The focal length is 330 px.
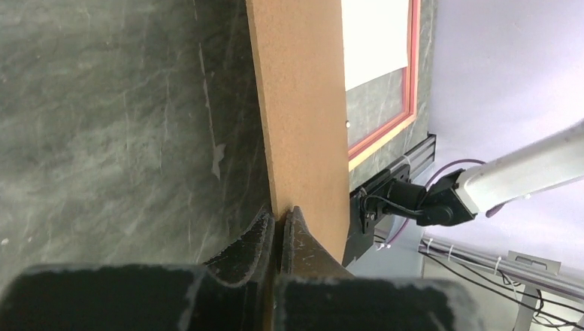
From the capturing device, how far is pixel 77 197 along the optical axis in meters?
0.20

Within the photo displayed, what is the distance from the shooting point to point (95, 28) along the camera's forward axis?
199mm

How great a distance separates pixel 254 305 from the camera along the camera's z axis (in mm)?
50

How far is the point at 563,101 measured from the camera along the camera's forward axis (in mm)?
628

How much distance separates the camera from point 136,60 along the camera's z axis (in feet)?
0.72

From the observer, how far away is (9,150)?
17.7cm

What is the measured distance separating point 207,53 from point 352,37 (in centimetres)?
23.1

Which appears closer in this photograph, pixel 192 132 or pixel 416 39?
pixel 192 132

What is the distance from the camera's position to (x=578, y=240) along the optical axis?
26.86 inches

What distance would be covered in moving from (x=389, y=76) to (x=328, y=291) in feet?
1.82

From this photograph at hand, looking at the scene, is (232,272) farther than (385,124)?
No

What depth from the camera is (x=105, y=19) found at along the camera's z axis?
0.663 ft

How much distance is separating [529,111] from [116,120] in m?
0.77

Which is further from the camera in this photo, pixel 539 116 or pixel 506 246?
pixel 506 246

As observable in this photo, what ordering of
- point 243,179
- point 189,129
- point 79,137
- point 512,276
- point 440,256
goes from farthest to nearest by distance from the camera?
point 440,256 → point 512,276 → point 243,179 → point 189,129 → point 79,137

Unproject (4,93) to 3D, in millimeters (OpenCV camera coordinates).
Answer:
(-150, -38, 172)

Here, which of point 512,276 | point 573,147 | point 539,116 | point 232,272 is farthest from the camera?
point 512,276

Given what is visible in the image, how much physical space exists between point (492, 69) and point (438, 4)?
180 millimetres

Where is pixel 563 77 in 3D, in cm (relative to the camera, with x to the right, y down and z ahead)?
(52.7, -17.0, 61.7)

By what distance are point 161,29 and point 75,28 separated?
5.4cm

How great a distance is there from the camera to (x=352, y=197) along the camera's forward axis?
19.89 inches

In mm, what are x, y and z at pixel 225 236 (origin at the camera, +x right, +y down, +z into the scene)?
(-64, 68, 311)

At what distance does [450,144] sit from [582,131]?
42.6 centimetres
